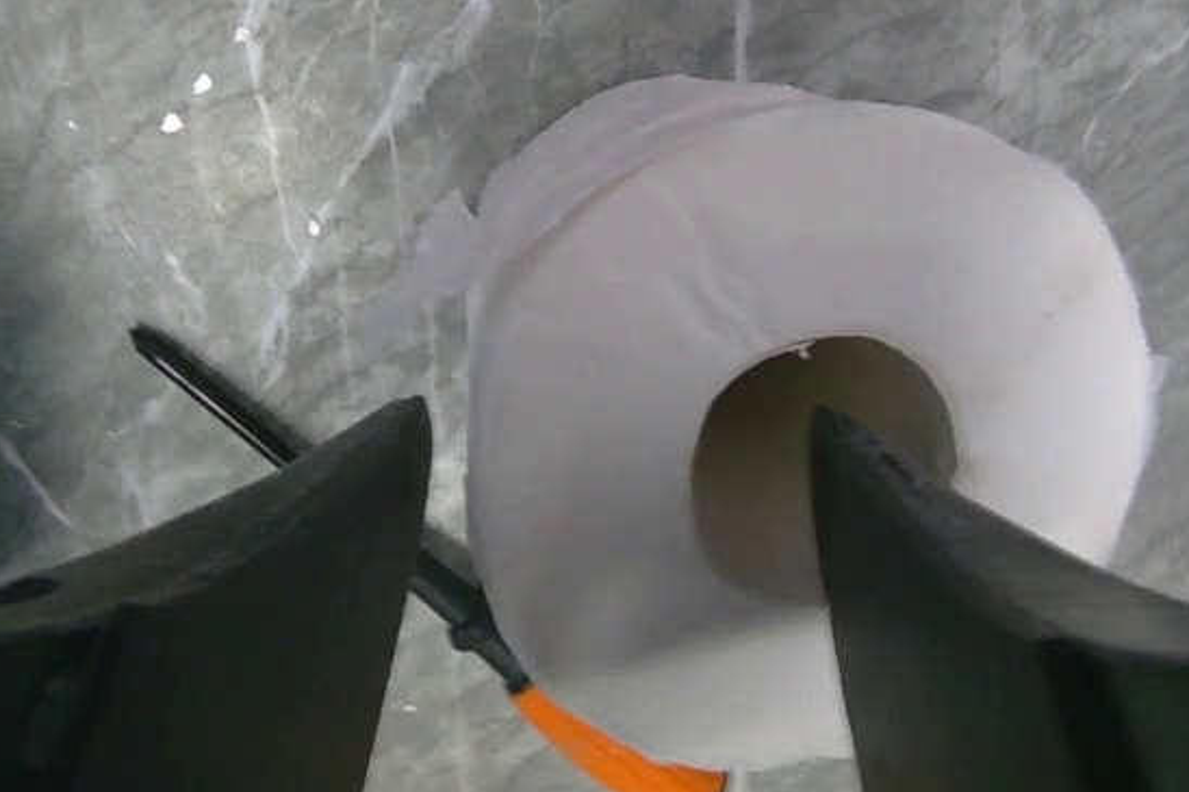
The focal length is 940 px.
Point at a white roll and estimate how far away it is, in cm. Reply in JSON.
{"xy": [751, 252], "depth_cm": 12.1}
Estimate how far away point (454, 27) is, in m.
0.203
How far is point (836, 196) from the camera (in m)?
0.121
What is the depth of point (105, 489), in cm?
21.7
